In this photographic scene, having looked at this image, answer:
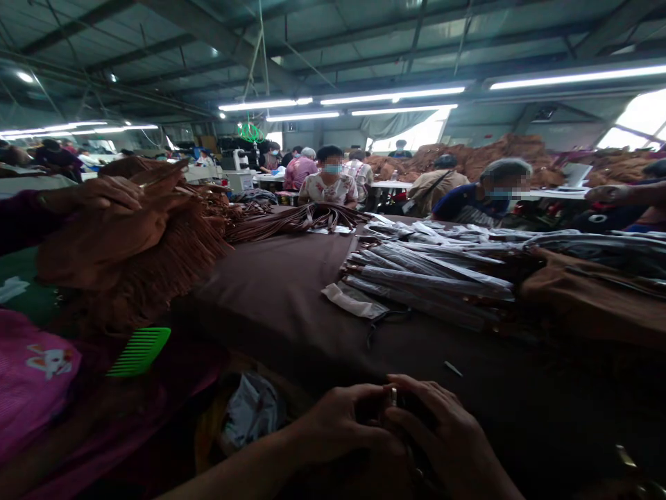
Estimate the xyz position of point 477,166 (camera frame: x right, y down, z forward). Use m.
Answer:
(1.800, -1.403, 2.983)

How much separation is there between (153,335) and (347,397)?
0.379 metres

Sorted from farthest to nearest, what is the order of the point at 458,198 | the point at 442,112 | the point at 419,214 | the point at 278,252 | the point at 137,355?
the point at 442,112, the point at 419,214, the point at 458,198, the point at 278,252, the point at 137,355

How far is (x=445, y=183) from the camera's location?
2195 millimetres

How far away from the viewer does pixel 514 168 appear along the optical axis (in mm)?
1277

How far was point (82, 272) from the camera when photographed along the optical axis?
28.2 cm

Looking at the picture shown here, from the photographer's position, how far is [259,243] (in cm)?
81.6

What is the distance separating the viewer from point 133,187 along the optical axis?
36.3cm

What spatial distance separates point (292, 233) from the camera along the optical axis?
0.928 metres

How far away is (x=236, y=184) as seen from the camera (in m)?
2.879

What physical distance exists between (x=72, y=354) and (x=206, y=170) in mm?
6425

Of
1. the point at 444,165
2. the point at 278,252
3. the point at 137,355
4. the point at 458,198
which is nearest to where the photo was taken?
the point at 137,355

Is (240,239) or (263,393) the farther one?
(240,239)

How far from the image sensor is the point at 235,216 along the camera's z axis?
3.334 ft

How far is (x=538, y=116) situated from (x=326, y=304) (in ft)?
32.699

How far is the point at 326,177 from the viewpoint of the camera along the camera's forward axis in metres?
1.645

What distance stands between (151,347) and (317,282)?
1.304 ft

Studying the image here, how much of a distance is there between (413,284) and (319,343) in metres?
0.289

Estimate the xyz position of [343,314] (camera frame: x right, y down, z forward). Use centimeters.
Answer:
(2.1, 19.0, 49.0)

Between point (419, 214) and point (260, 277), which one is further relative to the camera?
point (419, 214)

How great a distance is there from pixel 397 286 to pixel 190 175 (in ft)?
21.727

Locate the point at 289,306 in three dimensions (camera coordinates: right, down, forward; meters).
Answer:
(-0.102, 0.174, 0.494)

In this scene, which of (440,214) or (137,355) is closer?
(137,355)
